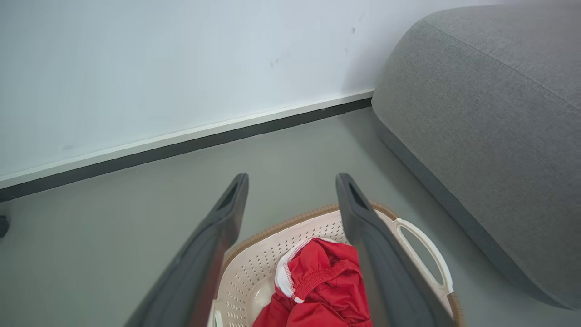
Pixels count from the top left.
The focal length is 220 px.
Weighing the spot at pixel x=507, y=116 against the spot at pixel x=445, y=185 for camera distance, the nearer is the spot at pixel x=507, y=116.
